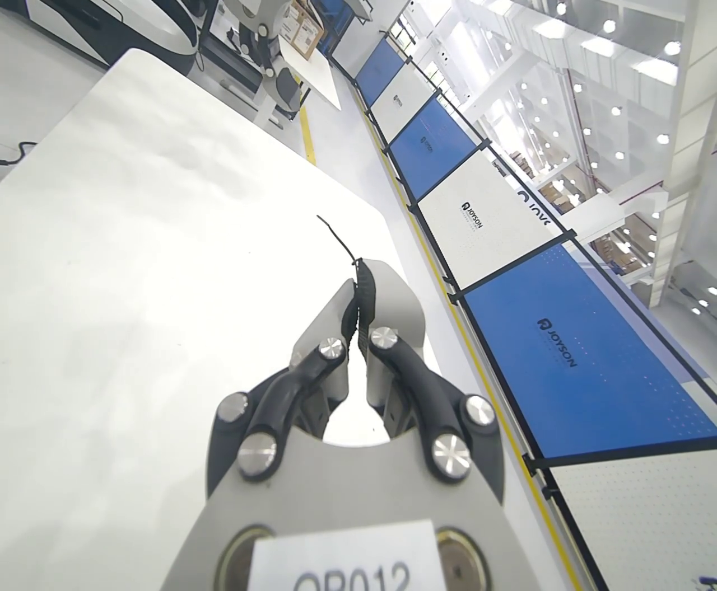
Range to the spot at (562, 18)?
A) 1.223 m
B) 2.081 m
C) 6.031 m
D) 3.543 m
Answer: D
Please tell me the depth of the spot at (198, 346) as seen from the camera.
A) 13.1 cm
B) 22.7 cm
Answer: B
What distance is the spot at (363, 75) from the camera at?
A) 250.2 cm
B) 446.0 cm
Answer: B
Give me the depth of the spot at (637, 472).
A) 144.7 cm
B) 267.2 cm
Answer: A
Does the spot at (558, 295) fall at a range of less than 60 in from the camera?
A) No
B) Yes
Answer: A
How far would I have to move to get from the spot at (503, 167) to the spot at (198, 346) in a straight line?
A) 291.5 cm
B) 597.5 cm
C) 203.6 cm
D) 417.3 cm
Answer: A
